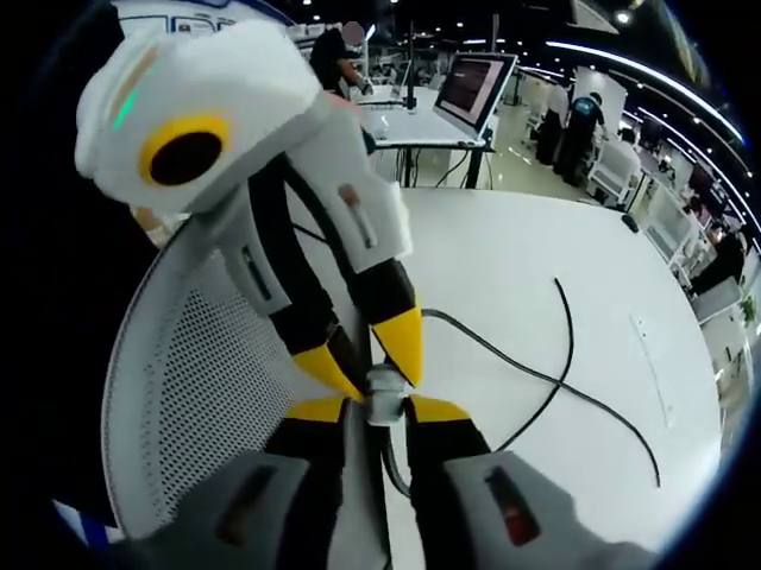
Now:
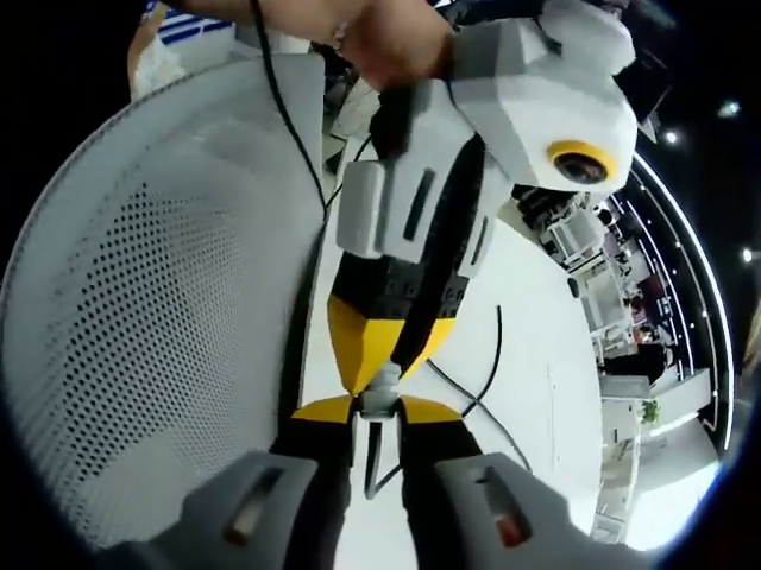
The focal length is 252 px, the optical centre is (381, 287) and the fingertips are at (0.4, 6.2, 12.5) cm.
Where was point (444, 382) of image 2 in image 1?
[519, 376]
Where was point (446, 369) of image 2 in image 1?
[519, 360]
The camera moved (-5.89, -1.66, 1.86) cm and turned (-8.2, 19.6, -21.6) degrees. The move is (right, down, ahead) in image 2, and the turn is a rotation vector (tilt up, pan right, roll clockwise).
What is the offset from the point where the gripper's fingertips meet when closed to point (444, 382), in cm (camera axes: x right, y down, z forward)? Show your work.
Same point in image 1: (519, 376)
Lens distortion: too large to triangulate
Depth by eye ≈ 32.9 cm
Right of the camera ≈ 8.9 cm
Down from the camera ≈ 13.5 cm
Offset = (right, down, depth) - fingertips = (8.9, 13.5, 32.9) - (0.4, 6.2, 12.5) = (8.5, 7.3, 20.4) cm
Would closing now pinch that exact spot? no
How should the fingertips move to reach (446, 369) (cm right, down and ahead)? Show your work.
Same point in image 1: (519, 360)
Lens distortion: too large to triangulate
Depth by eye ≈ 34.2 cm
Right of the camera ≈ 9.5 cm
Down from the camera ≈ 11.9 cm
Offset = (right, down, depth) - fingertips = (9.5, 11.9, 34.2) - (0.4, 6.2, 12.5) = (9.1, 5.7, 21.7) cm
Would closing now pinch that exact spot? no
